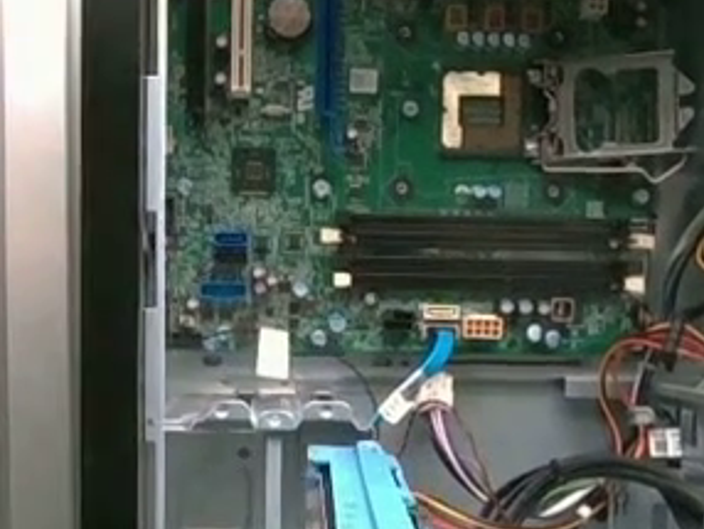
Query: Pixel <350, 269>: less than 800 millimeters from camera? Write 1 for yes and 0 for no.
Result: 1
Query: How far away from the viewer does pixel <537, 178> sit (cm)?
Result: 49.6 centimeters.
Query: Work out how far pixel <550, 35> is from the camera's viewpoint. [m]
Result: 0.498 meters.
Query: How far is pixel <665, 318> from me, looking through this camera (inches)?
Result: 19.2 inches.
